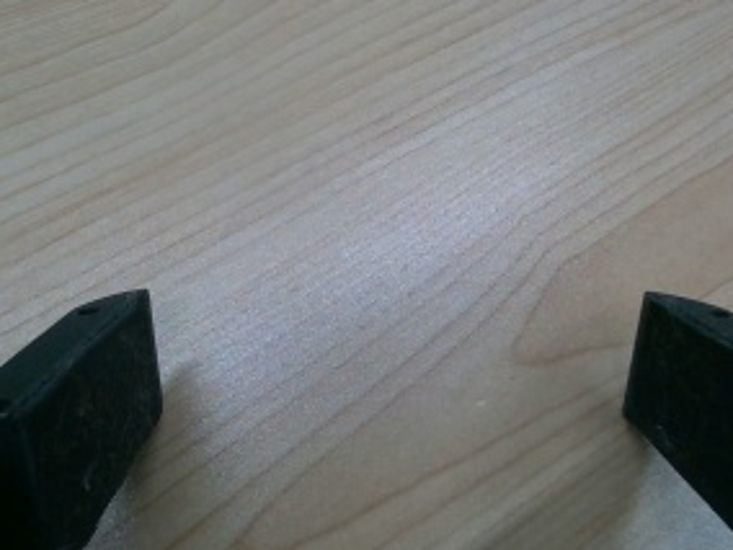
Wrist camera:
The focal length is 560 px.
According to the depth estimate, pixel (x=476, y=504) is 94 millimeters from the camera.
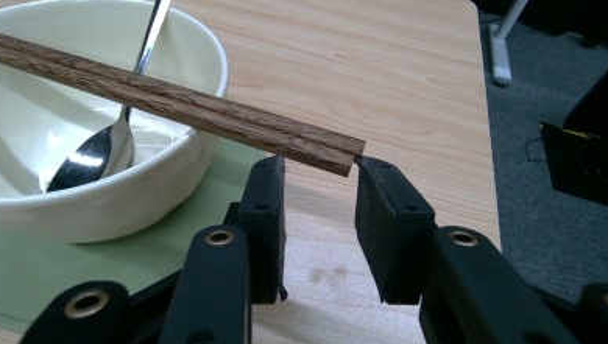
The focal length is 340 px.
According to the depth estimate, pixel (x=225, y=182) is 182 millimeters from the camera.
